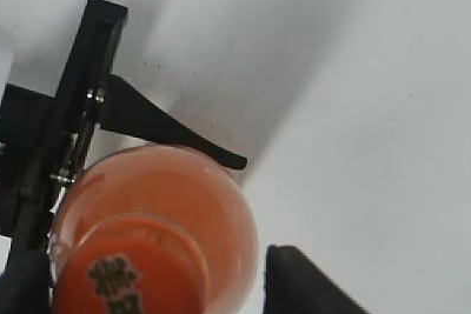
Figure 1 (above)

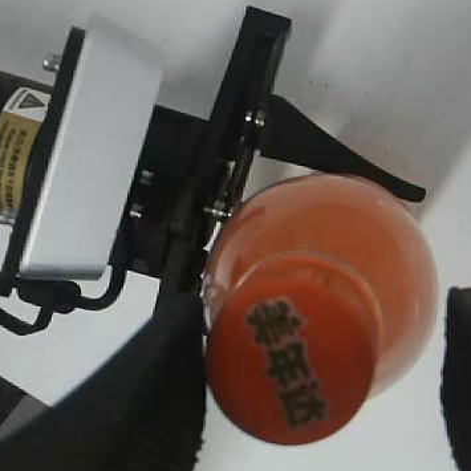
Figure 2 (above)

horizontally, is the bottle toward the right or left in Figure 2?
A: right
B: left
A
